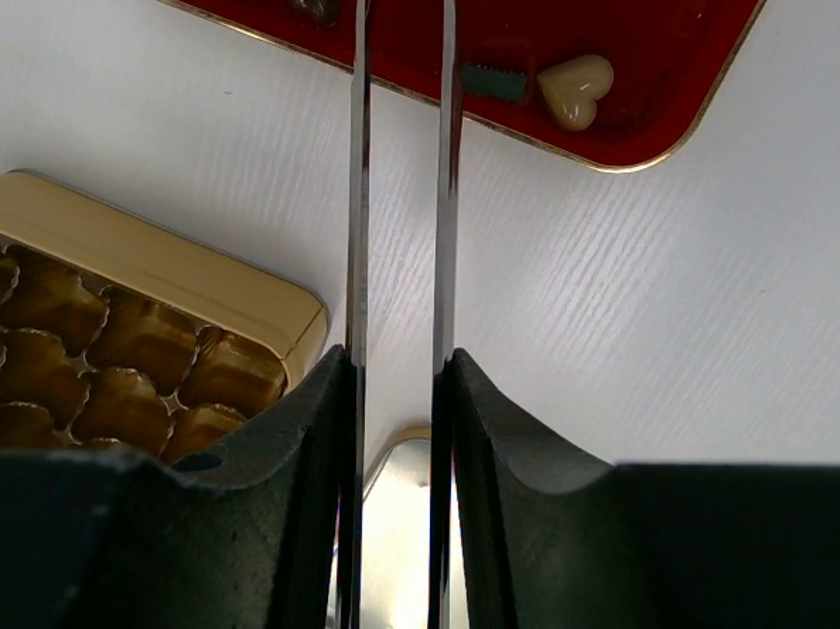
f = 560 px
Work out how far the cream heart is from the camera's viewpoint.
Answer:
~21.2 cm
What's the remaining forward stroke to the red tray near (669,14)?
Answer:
~13.2 cm
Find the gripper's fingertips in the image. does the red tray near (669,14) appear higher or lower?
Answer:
higher
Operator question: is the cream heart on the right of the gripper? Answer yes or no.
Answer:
yes
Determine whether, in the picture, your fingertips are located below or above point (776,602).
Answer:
above
